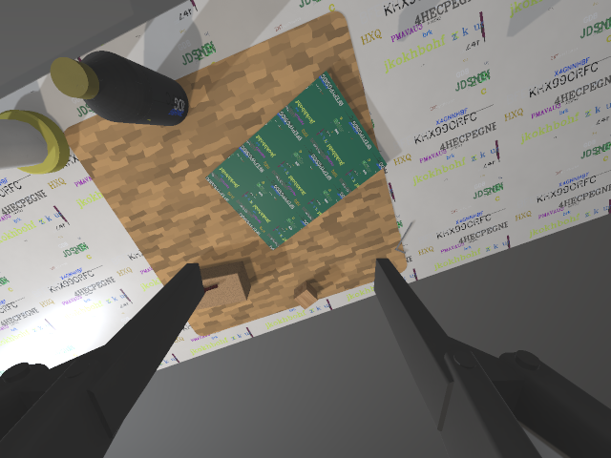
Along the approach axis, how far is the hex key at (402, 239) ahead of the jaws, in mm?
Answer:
It's 313 millimeters.
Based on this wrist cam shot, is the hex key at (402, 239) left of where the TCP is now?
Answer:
no
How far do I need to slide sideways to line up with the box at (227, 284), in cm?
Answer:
12.4 centimeters to the left, more or less.
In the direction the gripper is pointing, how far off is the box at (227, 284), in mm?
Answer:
Around 263 millimeters to go.
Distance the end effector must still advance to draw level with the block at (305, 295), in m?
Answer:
0.280 meters in the pointing direction.
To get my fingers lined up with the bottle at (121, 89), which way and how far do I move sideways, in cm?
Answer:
Maybe 17.1 centimeters to the left.
